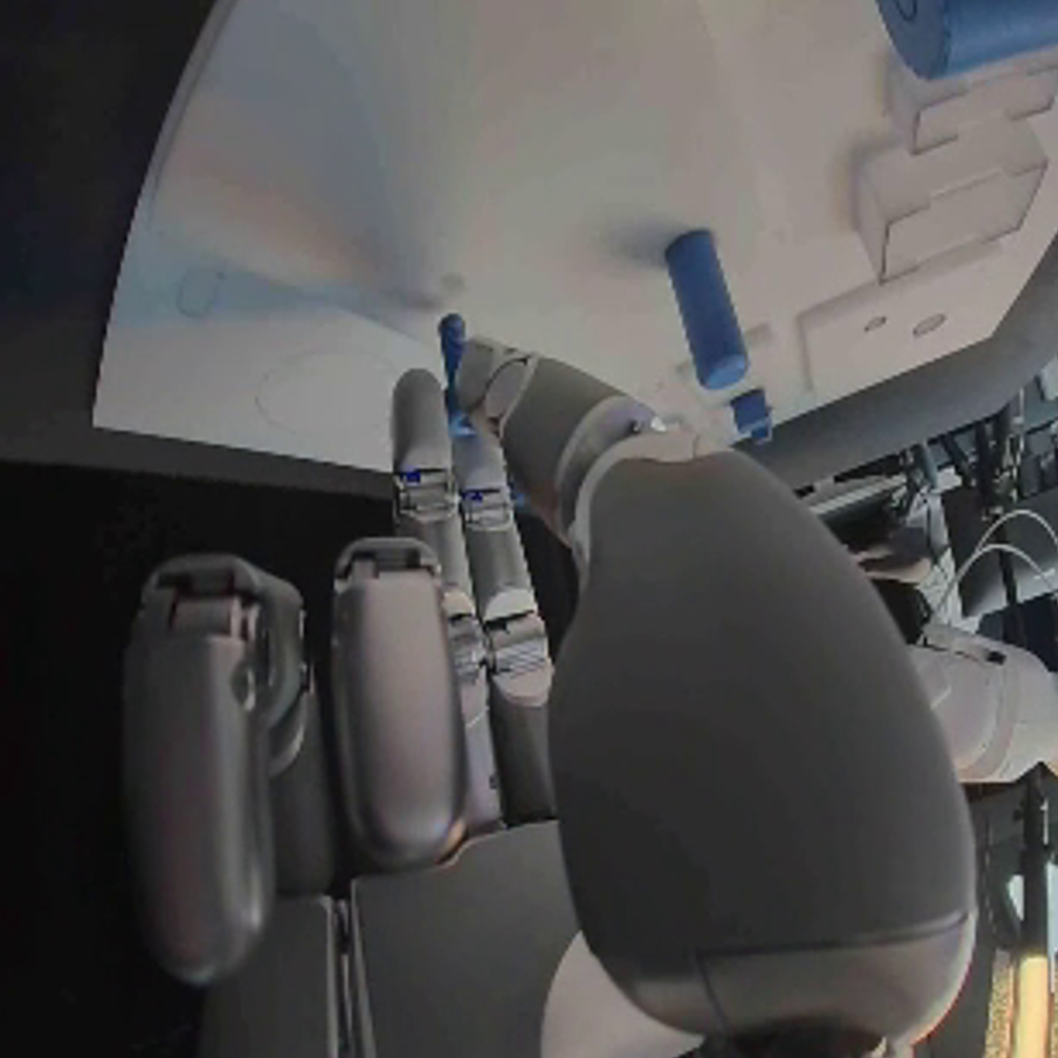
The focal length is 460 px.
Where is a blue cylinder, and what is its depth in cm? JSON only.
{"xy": [701, 287], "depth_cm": 12.7}
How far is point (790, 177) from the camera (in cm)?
12.3
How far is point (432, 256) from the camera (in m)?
0.124
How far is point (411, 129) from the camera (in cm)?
8.6
